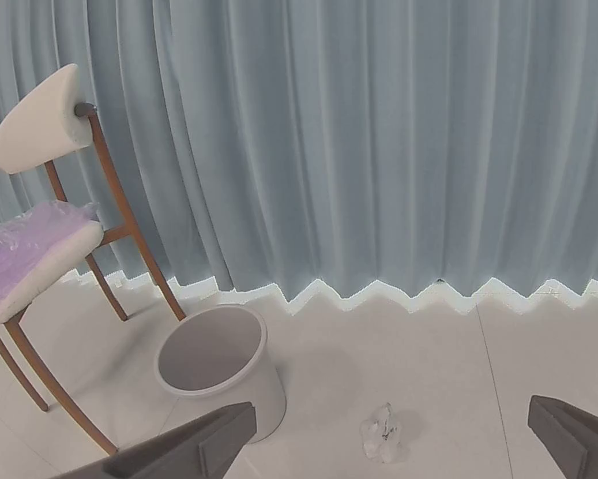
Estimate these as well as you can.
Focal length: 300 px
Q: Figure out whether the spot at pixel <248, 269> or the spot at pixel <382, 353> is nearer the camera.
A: spot at pixel <382, 353>
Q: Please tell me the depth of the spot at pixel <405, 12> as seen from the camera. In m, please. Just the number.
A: 0.512
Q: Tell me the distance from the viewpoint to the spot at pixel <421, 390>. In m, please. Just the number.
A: 0.584
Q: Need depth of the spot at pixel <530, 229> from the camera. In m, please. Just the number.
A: 0.622
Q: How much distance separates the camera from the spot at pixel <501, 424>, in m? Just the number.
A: 0.443
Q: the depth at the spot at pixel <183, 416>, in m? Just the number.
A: 0.682
